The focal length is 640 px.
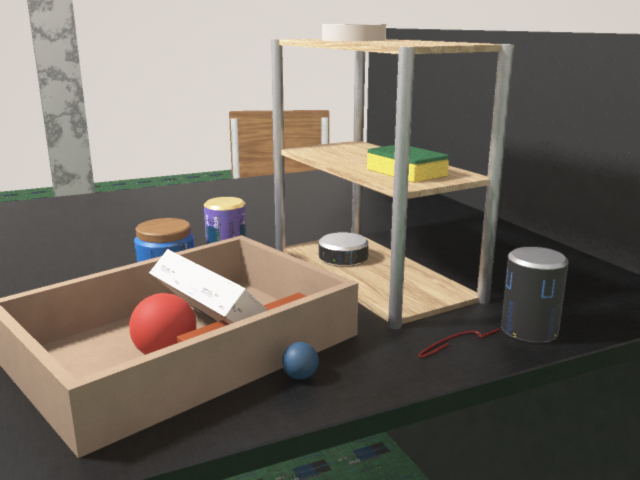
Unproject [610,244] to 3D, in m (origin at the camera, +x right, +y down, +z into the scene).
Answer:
(0.501, 0.008, 1.102)

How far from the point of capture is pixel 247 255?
99.0cm

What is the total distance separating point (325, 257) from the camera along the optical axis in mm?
1070

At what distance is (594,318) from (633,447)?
1.207 ft

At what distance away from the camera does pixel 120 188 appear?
15.885ft

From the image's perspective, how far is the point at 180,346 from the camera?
0.669 meters

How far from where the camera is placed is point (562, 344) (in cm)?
82.9

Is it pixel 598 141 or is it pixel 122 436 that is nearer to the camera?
pixel 122 436

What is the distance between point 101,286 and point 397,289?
396 millimetres

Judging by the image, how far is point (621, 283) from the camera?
1.021m

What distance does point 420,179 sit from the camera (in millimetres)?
873

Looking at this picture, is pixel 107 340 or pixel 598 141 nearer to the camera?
pixel 107 340

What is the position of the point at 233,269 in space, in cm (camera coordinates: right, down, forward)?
(-13.6, 4.6, 100.2)

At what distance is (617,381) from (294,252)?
0.614 meters

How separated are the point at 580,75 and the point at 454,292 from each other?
46.5cm

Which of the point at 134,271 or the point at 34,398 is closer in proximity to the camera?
the point at 34,398

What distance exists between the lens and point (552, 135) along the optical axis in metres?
1.189
